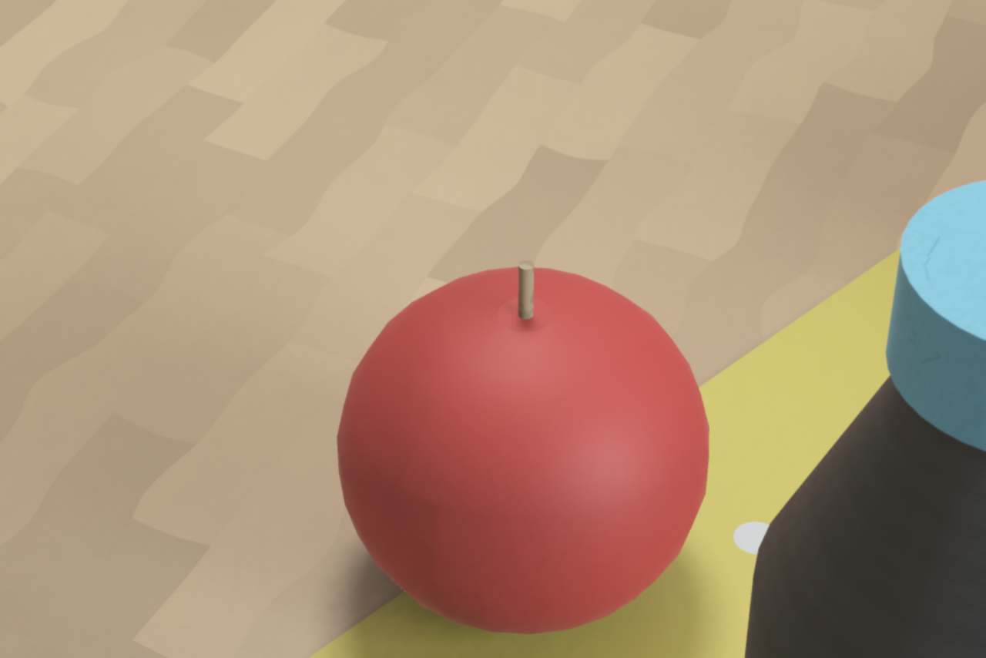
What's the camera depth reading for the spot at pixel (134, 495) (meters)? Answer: 0.418 meters
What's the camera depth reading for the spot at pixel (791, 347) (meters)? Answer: 0.453 meters
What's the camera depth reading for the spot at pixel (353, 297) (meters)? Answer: 0.466 meters
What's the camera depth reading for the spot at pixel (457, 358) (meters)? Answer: 0.360 meters
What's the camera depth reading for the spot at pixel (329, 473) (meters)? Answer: 0.423 meters
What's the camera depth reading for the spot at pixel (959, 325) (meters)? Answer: 0.212 meters
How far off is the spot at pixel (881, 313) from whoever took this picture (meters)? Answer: 0.462 meters
